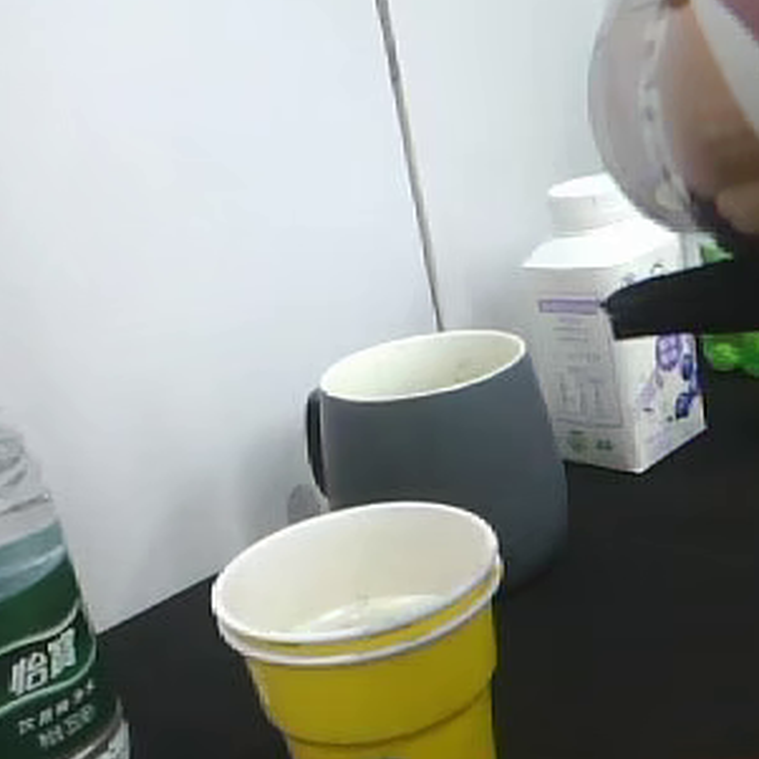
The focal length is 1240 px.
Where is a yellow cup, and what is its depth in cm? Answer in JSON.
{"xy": [366, 596], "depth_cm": 34.3}
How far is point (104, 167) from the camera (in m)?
0.468
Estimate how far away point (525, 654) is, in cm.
41.7
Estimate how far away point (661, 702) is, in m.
0.375
